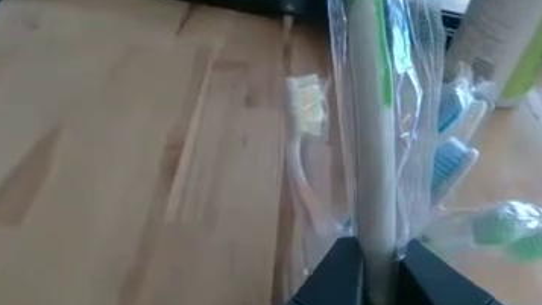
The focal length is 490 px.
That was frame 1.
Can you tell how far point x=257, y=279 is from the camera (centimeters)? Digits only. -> 35.7
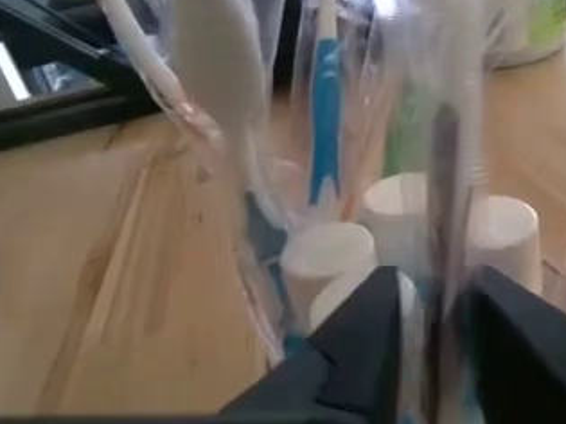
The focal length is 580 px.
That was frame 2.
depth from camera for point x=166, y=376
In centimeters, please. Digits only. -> 26.1
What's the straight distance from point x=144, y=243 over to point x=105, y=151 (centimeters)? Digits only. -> 17.8
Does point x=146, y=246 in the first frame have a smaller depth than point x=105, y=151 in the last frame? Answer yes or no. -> Yes.
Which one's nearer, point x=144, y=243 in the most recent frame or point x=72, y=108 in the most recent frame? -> point x=144, y=243 in the most recent frame
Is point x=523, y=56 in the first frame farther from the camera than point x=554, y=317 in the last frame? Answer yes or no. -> Yes.
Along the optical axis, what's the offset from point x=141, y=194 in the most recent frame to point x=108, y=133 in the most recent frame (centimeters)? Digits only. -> 12.7
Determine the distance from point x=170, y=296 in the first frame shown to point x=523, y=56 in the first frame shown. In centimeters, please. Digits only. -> 42.6
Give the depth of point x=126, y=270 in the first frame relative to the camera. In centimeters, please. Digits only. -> 35.2
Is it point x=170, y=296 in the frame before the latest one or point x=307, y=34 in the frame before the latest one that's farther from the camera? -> point x=307, y=34 in the frame before the latest one
